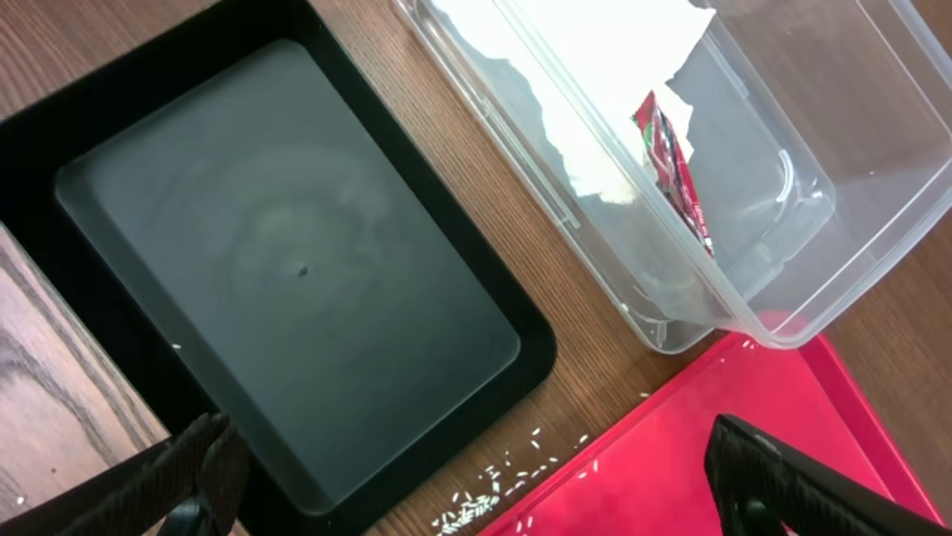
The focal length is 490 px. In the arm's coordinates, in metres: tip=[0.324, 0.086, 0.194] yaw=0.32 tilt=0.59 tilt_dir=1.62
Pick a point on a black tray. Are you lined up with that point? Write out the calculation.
Black tray: at (272, 265)
Spot straight below the gripper: (414, 359)
Gap right in the picture ≈ -0.086 m
Gap up in the picture ≈ 0.055 m
Picture right, in the arm's axes = (cos(yaw), sin(yaw)) = (cos(0.32), sin(0.32)) = (0.949, 0.315)
Picture up, in the arm's axes = (-sin(yaw), cos(yaw)) = (-0.315, 0.949)
Move = gap right · picture right + gap up · picture up = -0.086 · (0.949, 0.315) + 0.055 · (-0.315, 0.949) = (-0.099, 0.025) m
New position = tip + move = (0.324, 0.086) + (-0.099, 0.025) = (0.225, 0.111) m
Distance to move = √((-0.099)² + 0.025²) = 0.102 m
Lined up (within 0.02 m)? 0.102 ≥ 0.02, so no
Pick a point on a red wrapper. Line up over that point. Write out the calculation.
Red wrapper: at (676, 180)
Spot straight below the gripper: (414, 359)
Gap right in the picture ≈ 0.140 m
Gap up in the picture ≈ 0.104 m
Picture right, in the arm's axes = (cos(yaw), sin(yaw)) = (cos(0.32), sin(0.32)) = (0.949, 0.315)
Picture up, in the arm's axes = (-sin(yaw), cos(yaw)) = (-0.315, 0.949)
Move = gap right · picture right + gap up · picture up = 0.140 · (0.949, 0.315) + 0.104 · (-0.315, 0.949) = (0.100, 0.143) m
New position = tip + move = (0.324, 0.086) + (0.100, 0.143) = (0.424, 0.229) m
Distance to move = √(0.100² + 0.143²) = 0.174 m
Lined up before moving (within 0.02 m)? 0.174 ≥ 0.02, so no
